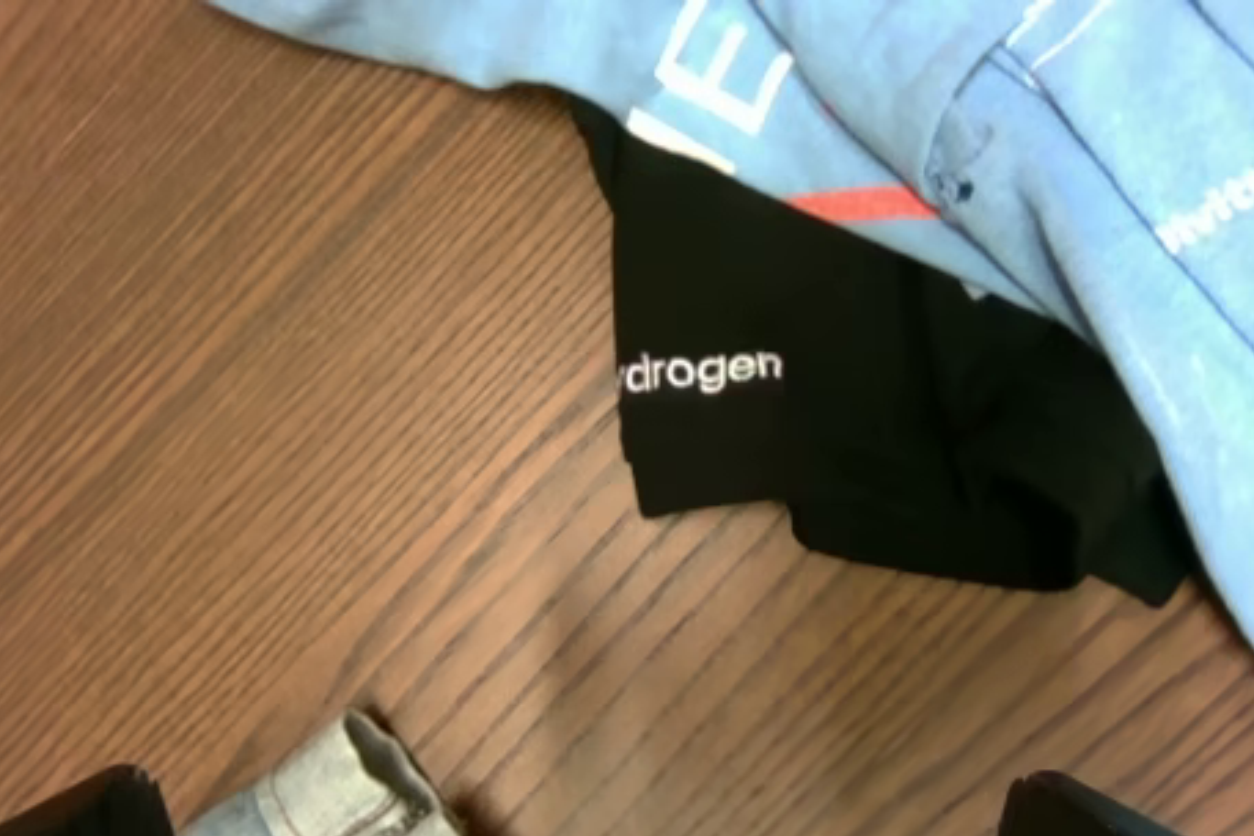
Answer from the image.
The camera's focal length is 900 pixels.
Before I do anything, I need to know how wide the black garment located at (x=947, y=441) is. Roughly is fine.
Approximately 7 centimeters.

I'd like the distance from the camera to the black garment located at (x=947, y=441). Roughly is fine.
I'd estimate 21 centimeters.

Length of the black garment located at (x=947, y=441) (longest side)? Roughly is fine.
Somewhere around 15 centimeters.

